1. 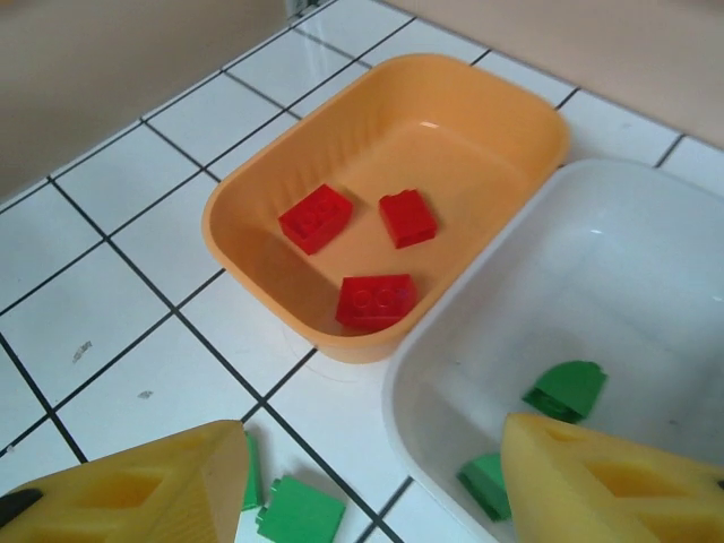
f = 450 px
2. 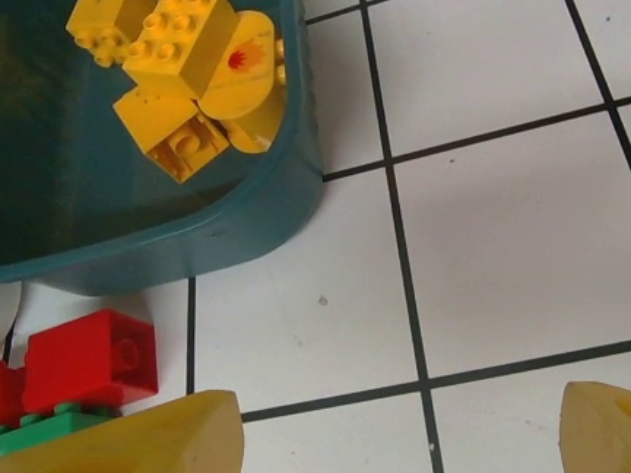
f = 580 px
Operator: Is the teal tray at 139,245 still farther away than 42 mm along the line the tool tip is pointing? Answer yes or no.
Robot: yes
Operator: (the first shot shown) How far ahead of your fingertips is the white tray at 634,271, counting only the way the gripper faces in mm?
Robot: That'd be 214 mm.
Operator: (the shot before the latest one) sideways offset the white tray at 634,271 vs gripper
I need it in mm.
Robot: 189 mm to the right, roughly.
